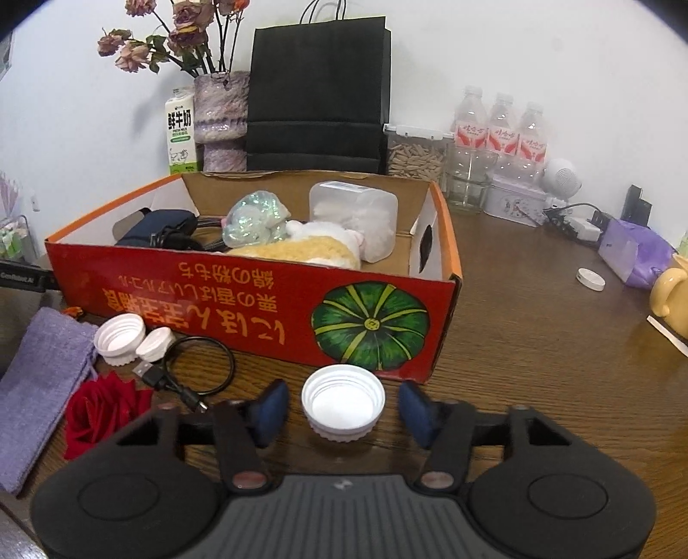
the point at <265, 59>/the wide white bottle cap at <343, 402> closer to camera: wide white bottle cap at <343, 402>
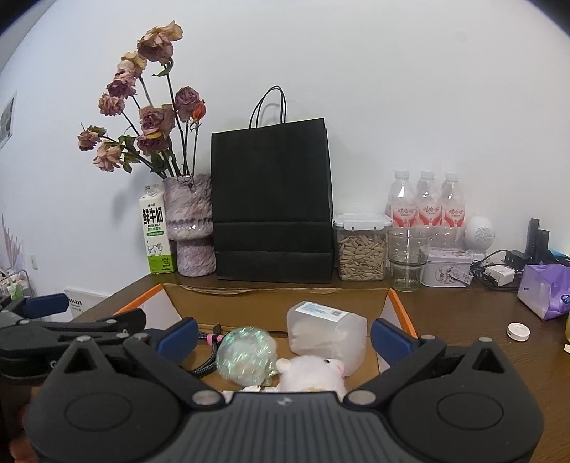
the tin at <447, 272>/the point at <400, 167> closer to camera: tin at <447, 272>
